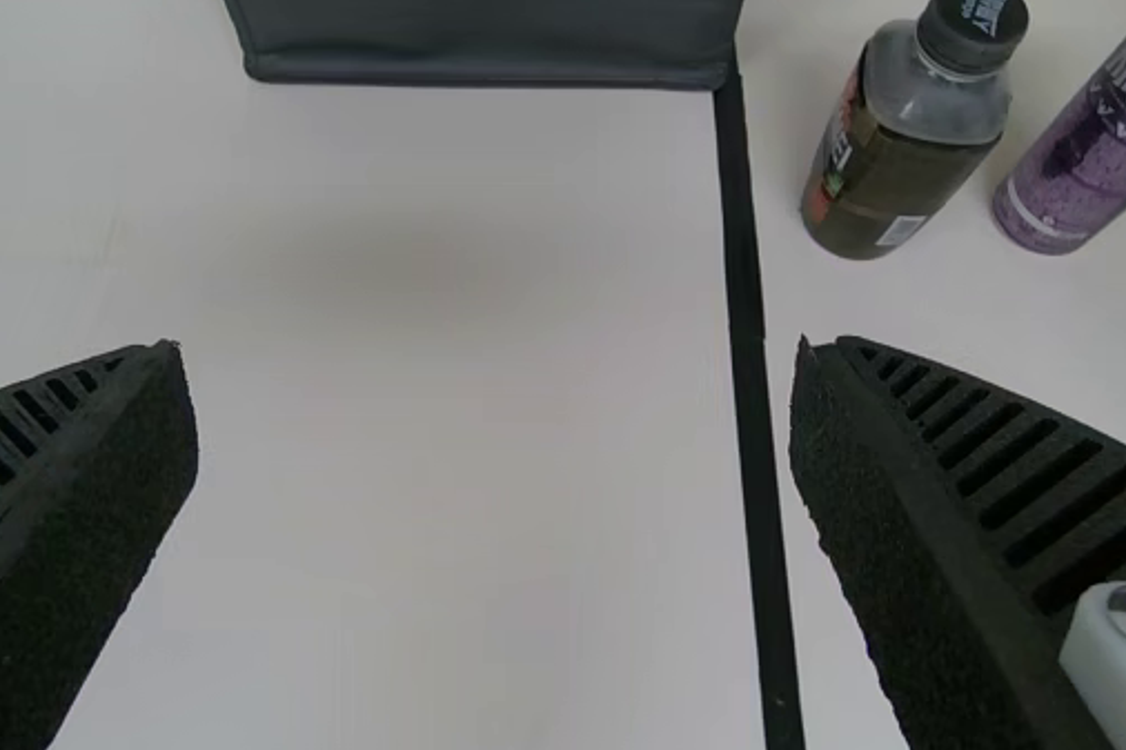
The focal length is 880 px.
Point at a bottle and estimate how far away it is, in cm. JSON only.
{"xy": [922, 110], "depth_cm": 38.3}
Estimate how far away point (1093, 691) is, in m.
0.061
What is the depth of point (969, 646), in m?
0.069
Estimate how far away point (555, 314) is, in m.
0.478
